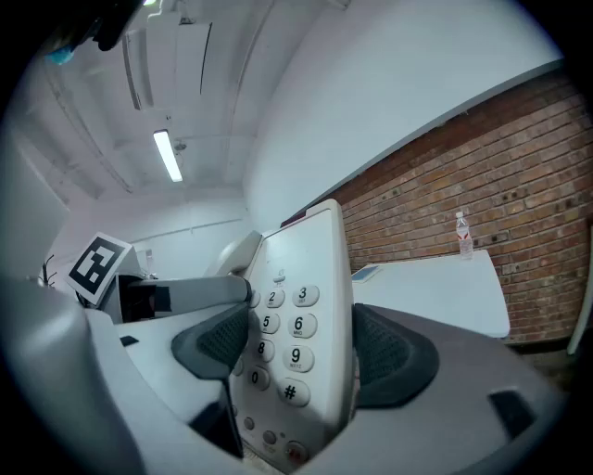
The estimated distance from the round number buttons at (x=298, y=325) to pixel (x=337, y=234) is 6.6 cm.
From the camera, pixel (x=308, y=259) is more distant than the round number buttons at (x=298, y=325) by 2.5 cm.
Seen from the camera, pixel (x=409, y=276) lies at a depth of 60.1 cm.
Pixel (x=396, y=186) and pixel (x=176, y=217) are 393.6 cm apart.
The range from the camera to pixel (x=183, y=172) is 232.4 cm.
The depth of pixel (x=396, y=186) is 77.8 cm.
